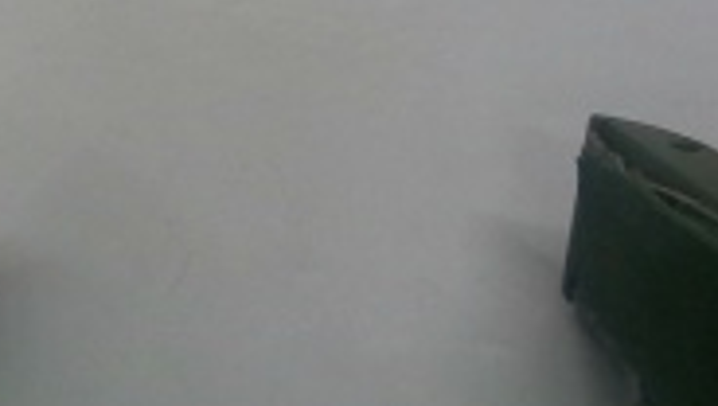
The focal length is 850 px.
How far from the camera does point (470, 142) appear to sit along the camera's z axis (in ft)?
0.40

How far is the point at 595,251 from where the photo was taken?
0.09 metres

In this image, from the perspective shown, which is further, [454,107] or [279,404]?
[454,107]

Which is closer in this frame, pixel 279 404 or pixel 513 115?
pixel 279 404

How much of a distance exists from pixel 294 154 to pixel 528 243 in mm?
32

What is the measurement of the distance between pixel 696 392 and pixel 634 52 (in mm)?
69

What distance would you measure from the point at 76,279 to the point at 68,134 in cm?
2.2

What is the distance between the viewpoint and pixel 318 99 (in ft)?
0.40

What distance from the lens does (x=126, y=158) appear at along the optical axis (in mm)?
112

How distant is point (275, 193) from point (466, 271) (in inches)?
1.02

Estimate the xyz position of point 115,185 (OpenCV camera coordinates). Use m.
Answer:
(-0.032, -0.002, 0.110)

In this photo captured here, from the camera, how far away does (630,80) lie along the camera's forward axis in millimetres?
131

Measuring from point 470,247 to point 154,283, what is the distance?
4.0cm

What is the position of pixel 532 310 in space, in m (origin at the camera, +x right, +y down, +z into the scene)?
(0.020, 0.013, 0.110)

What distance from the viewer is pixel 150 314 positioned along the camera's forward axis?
102 mm

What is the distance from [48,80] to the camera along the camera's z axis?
11.6 centimetres

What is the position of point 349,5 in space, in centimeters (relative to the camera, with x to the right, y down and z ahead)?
(-0.2, -3.0, 13.0)

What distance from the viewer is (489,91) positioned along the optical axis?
0.13m

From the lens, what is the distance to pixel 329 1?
13.0cm

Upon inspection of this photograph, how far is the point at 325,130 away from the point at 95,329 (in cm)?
4.1
